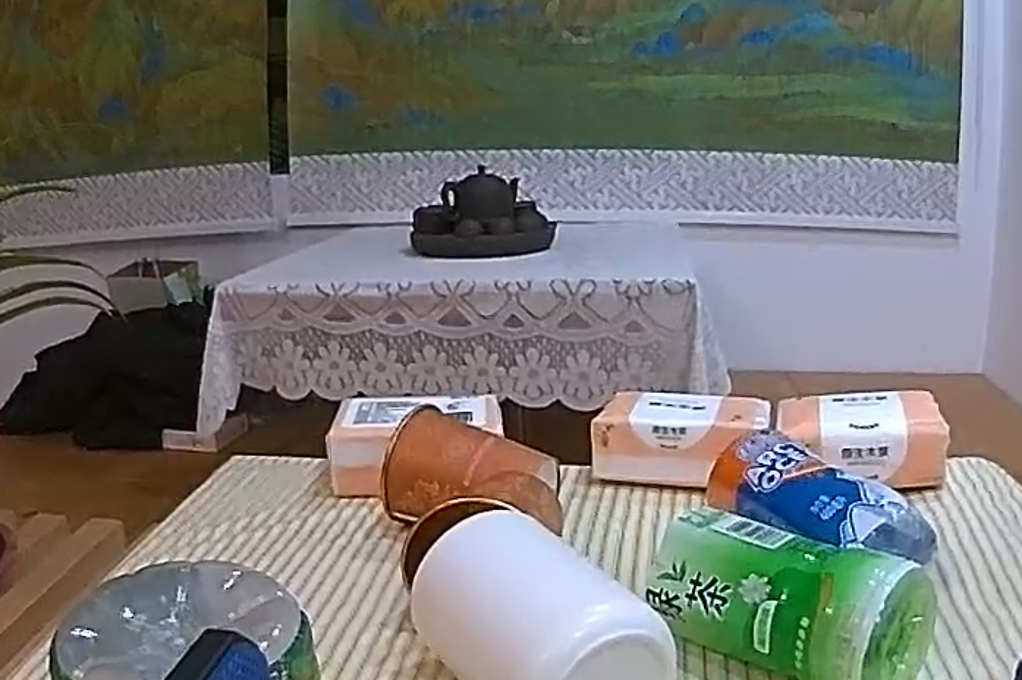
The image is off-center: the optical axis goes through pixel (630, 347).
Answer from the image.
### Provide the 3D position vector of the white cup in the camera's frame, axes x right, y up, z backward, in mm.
-35, -90, -312

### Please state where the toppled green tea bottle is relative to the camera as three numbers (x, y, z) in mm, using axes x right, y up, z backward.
65, -92, -361

